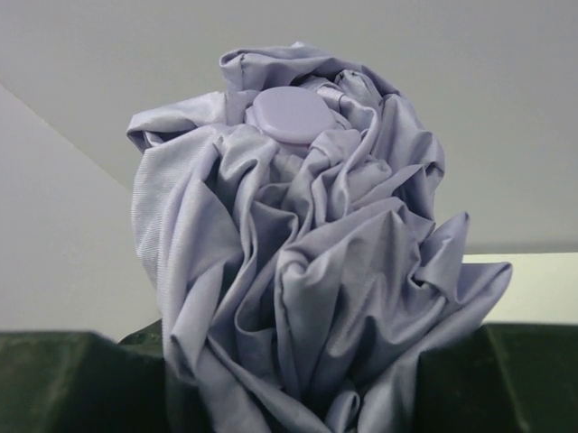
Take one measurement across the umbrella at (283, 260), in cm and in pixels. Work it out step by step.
Real span ~ 7.0 cm
Edges: (162, 331), (443, 167)
Apparent span = sqrt((443 - 162)**2 + (331 - 167)**2) = 325 px
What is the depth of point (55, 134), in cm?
78.0
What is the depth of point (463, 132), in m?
0.497
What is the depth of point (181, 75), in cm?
57.4
